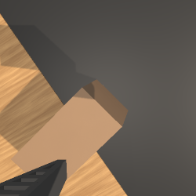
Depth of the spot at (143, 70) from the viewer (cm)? Roughly 29.4 cm from the viewpoint.
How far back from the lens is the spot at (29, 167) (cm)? Around 26.0 cm.
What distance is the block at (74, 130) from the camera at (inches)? Somewhere near 9.7 in.
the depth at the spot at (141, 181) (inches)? The camera is 12.4 in from the spot at (141, 181).
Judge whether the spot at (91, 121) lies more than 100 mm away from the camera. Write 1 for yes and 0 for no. 1
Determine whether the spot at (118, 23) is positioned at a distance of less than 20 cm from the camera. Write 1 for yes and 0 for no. 0
